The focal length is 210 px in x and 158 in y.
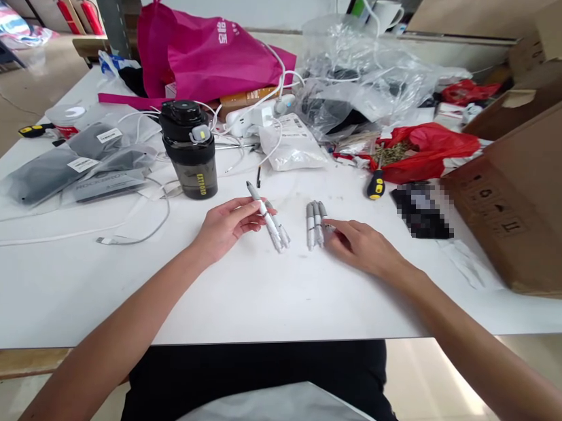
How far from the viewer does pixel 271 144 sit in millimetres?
545

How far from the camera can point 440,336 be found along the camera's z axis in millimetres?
341

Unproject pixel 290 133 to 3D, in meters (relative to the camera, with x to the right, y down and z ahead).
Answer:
(0.018, -0.250, 0.564)

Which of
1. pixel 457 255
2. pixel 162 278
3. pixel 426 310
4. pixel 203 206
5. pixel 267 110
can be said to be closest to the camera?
pixel 162 278

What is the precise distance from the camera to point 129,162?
416 mm

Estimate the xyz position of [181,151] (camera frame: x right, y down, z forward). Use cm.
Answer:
(-16.0, -12.6, 33.1)

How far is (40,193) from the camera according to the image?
1.153 ft

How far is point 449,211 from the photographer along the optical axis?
21.97 inches

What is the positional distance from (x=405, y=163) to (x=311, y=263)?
376mm

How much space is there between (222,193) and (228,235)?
0.21 meters

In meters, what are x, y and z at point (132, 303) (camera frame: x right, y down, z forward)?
(-0.194, 0.161, 0.237)

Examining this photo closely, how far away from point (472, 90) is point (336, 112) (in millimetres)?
671

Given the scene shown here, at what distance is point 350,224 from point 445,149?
311mm

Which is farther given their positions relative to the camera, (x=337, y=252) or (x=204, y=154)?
(x=337, y=252)

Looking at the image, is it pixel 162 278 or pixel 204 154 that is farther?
pixel 204 154

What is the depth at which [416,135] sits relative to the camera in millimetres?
653

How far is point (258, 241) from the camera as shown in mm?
403

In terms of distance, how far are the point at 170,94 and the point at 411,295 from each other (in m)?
0.80

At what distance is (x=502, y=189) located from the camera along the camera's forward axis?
50.9 centimetres

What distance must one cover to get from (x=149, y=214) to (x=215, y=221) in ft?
0.62

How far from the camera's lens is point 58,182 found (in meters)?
0.37

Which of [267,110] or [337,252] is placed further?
[267,110]

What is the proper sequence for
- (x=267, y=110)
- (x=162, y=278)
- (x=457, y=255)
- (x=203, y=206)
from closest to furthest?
(x=162, y=278) < (x=203, y=206) < (x=457, y=255) < (x=267, y=110)
